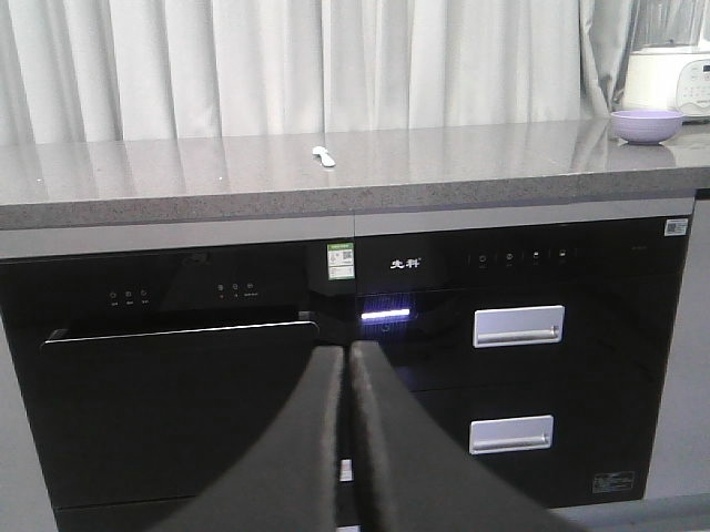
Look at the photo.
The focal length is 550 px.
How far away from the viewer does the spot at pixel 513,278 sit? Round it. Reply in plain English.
Seen from the camera, the spot at pixel 513,278 lies at a depth of 98cm.
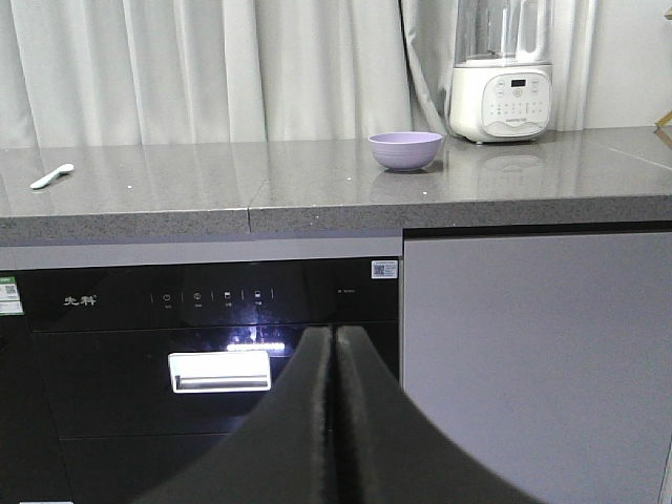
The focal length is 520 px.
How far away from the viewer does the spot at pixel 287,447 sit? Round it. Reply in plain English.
Seen from the camera, the spot at pixel 287,447 lies at a depth of 7cm.
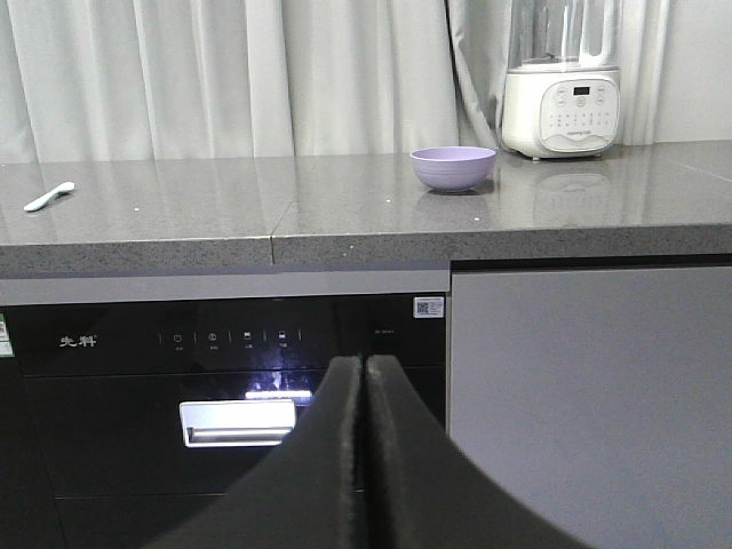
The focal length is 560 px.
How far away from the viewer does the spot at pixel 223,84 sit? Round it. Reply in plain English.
Seen from the camera, the spot at pixel 223,84 lies at a depth of 129cm.
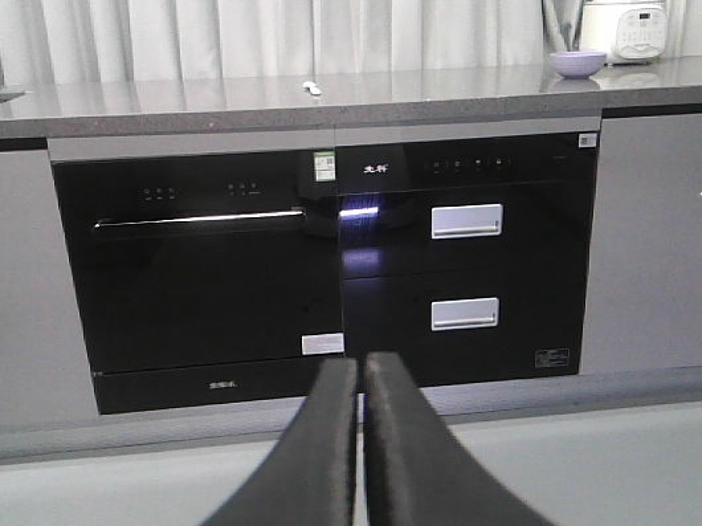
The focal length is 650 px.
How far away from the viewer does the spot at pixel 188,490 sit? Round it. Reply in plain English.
Seen from the camera, the spot at pixel 188,490 lies at a depth of 152cm.
